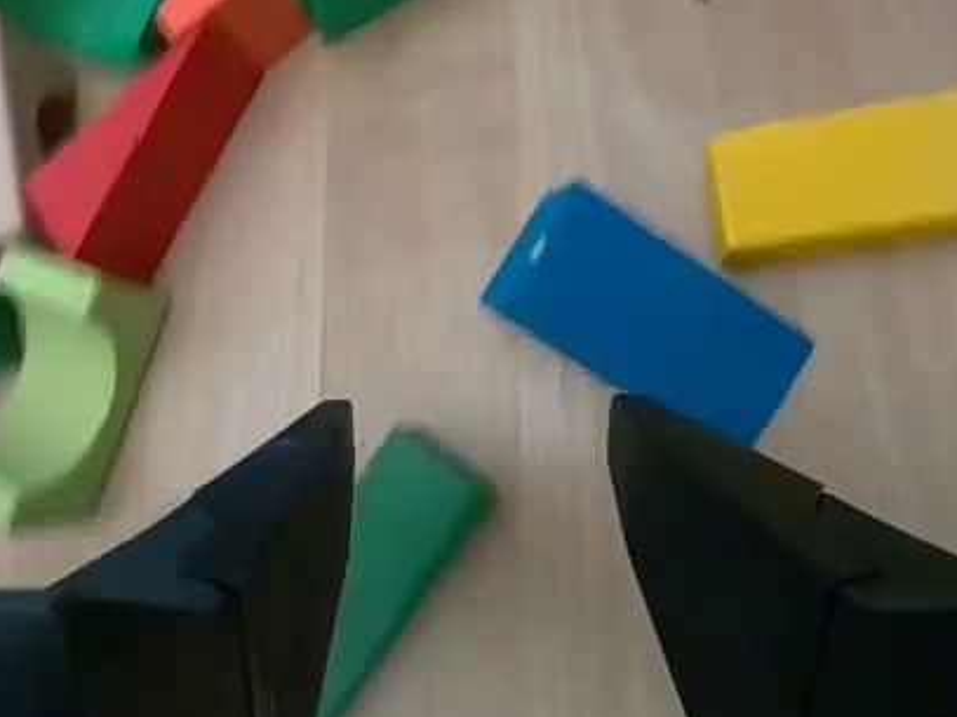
- The gripper must shift which way to line up with the green block at pixel (x=403, y=544), left or right?
- In this image, the green block at pixel (x=403, y=544) sits on the gripper's left.
- How far does the hand need to go straight ahead to be even with the green block at pixel (x=403, y=544)? No need to be exact.
- For the fingertips to be even with the green block at pixel (x=403, y=544), the arm must advance 3 centimetres.
- Where is the green block at pixel (x=403, y=544) vertically relative to where my hand is pointing, in the wrist camera image? No need to be exact.
- In the gripper's frame, the green block at pixel (x=403, y=544)'s up/down displacement from the approach line is 4 centimetres down.
